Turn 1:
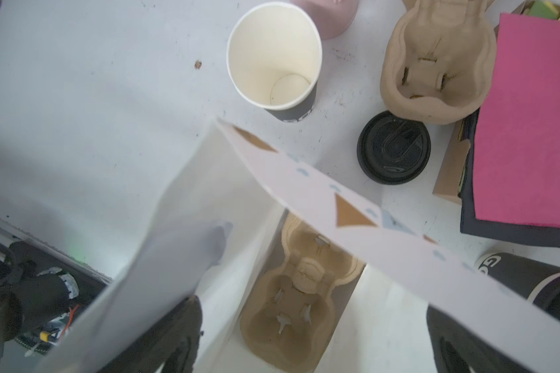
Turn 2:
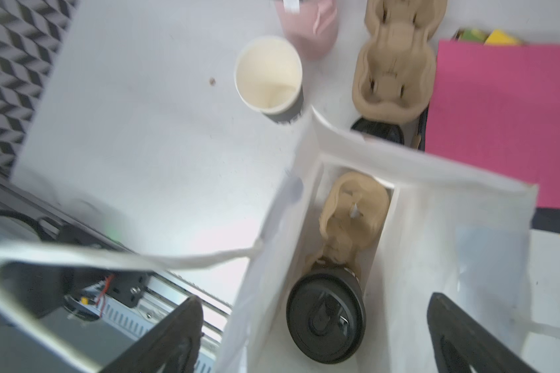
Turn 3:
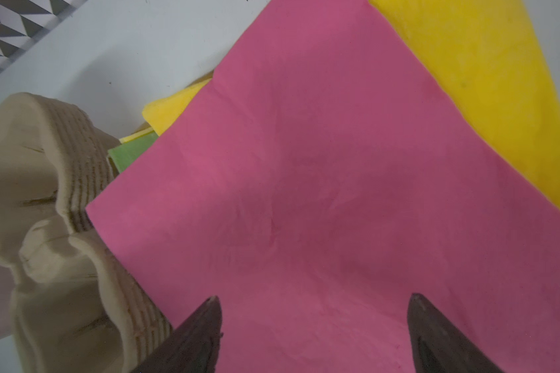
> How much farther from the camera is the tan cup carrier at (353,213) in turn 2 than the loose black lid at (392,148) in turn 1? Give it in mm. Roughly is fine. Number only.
80
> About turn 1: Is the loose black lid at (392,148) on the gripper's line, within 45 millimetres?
No.
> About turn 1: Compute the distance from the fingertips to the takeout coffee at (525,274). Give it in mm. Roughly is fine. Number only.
258
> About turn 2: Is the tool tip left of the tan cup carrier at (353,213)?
Yes.
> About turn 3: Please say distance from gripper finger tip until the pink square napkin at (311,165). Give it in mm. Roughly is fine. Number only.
62
